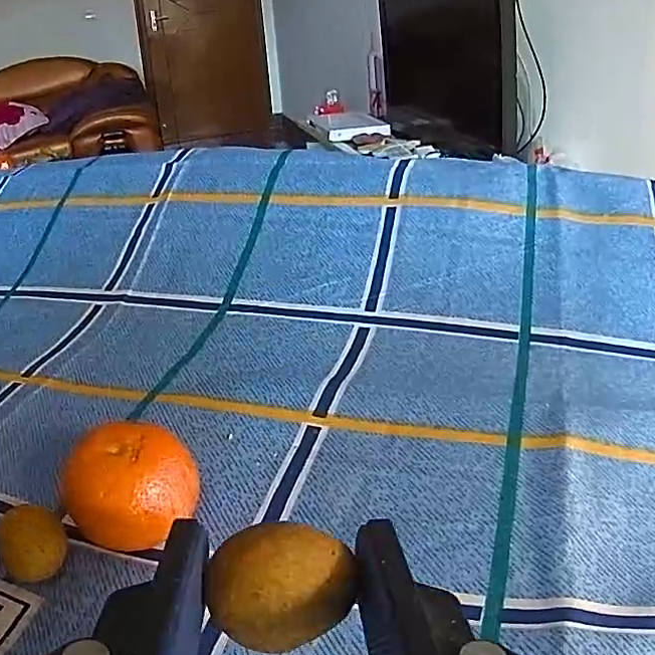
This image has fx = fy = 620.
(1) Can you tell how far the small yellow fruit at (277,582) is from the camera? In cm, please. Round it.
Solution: I'd say 10 cm.
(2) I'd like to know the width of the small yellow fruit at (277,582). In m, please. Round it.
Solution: Just about 0.03 m.
